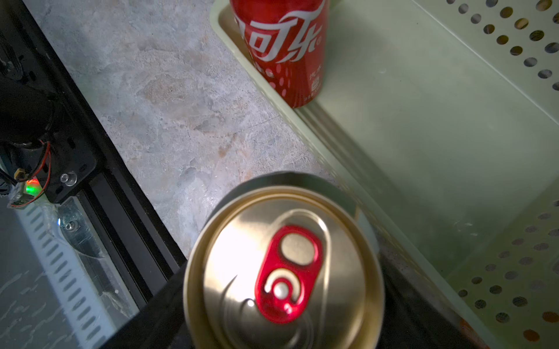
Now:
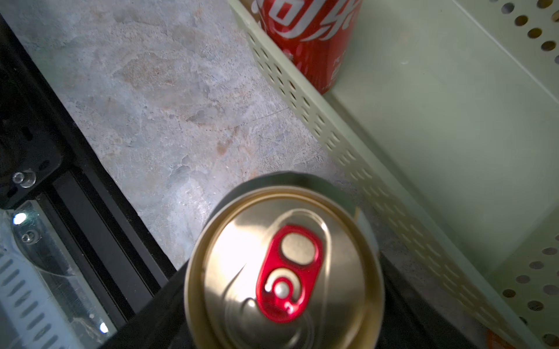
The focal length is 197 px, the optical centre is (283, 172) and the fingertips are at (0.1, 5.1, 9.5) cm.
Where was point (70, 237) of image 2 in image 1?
[101, 226]
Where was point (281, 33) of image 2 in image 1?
[261, 58]
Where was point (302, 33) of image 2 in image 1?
[275, 57]
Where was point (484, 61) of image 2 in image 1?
[458, 67]
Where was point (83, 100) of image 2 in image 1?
[113, 115]
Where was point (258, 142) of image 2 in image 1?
[252, 146]
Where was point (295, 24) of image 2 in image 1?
[269, 51]
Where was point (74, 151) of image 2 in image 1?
[106, 156]
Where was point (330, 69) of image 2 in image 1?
[309, 82]
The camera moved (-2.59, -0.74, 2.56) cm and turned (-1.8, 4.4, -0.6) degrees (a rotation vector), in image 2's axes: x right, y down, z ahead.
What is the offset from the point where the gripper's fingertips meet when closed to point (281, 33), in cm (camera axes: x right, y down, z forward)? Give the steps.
In image 1: (261, 58)
Lens distortion: small
With the camera's turn undone = (261, 58) rotated by (1.8, -4.4, 0.6) degrees = (246, 48)
Disparity in x = 246 - 281 = -35 px
Pixels from centre = 246 - 283 = -37 px
Depth = (focal length × move right - pixels from centre × move ahead) / disparity = (197 × (-2.59) - (-37) × 2.56) / (-35) = (-510.23 - (-94.72)) / (-35) = -415.51 / (-35) = 11.9 cm
Right of the camera ≈ -0.1 cm
Down from the camera ≈ -7.8 cm
Offset = (right, down, depth) - fingertips = (-0.1, -7.8, 11.9) - (0.1, 5.1, 9.5) = (-0.2, -12.9, 2.4) cm
Between the fingers? no
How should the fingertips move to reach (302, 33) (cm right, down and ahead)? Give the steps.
In image 1: (275, 57)
Lens distortion: small
With the camera's turn undone = (275, 57) rotated by (1.8, -4.4, 0.6) degrees = (261, 48)
Disparity in x = 261 - 302 = -41 px
Pixels from centre = 261 - 283 = -22 px
Depth = (focal length × move right - pixels from centre × move ahead) / disparity = (197 × (-2.59) - (-22) × 2.56) / (-41) = (-510.23 - (-56.32)) / (-41) = -453.91 / (-41) = 11.1 cm
Right of the camera ≈ 1.0 cm
Down from the camera ≈ -7.3 cm
Offset = (right, down, depth) - fingertips = (1.0, -7.3, 11.1) - (0.1, 5.1, 9.5) = (0.9, -12.4, 1.6) cm
Between the fingers? no
